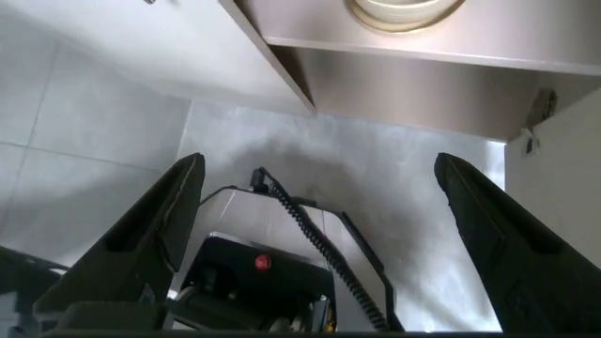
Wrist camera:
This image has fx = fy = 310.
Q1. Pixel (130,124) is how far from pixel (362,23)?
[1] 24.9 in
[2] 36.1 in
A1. 1

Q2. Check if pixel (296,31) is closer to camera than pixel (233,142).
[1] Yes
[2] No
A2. 1

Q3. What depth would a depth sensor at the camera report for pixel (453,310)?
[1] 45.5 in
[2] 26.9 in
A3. 2

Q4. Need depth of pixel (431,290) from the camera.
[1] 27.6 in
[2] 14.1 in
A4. 1

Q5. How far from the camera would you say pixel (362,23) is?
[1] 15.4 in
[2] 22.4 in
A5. 1

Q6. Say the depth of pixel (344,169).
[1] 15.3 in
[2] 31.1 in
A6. 2

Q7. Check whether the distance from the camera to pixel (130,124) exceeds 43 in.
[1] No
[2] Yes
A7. 1

